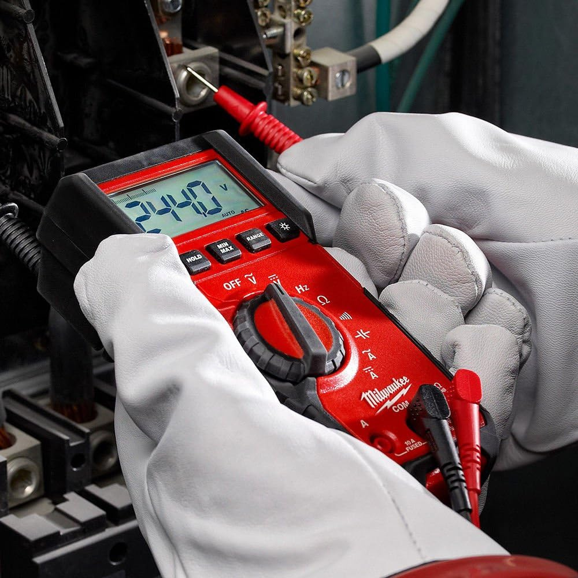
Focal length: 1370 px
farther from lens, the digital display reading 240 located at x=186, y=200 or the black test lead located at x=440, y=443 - The digital display reading 240
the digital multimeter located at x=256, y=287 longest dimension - 21 cm
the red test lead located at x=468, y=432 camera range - 50 cm
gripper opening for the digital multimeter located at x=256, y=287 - 10 cm
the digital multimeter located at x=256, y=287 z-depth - 57 cm
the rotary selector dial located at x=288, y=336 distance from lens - 53 cm
